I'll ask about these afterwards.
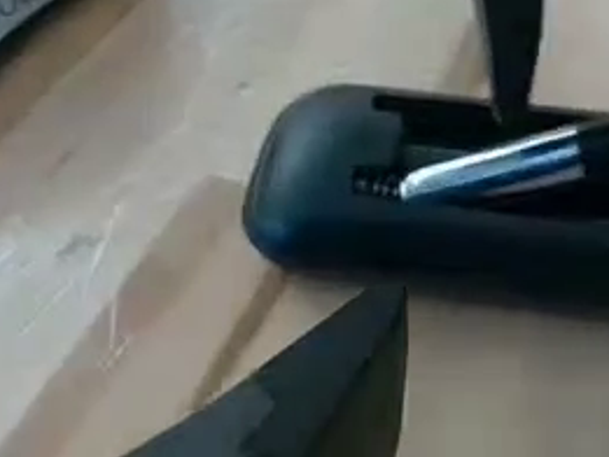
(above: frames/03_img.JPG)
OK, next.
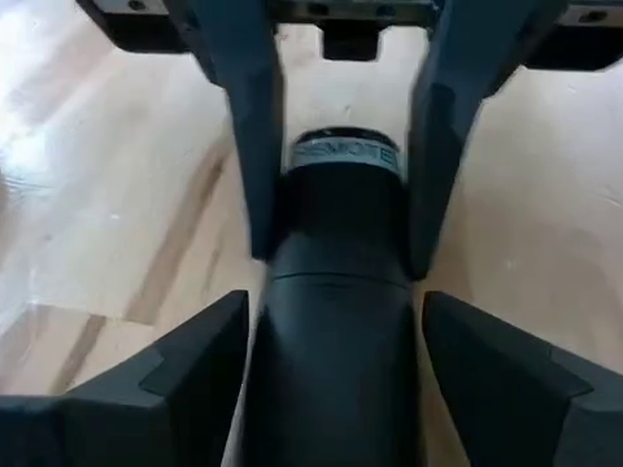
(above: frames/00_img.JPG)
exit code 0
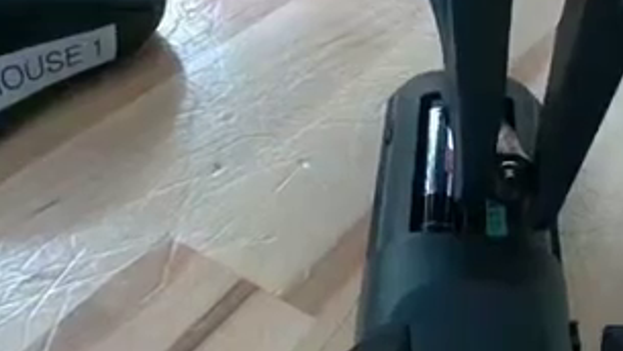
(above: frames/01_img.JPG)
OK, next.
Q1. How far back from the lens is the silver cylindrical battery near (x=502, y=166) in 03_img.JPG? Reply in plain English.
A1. I'd estimate 12.1 cm.

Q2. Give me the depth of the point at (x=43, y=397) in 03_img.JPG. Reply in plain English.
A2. That's 13.6 cm.

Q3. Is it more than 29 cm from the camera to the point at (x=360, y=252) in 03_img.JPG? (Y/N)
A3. N

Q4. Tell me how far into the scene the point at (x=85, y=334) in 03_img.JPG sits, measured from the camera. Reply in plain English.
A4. 14.2 cm, roughly.

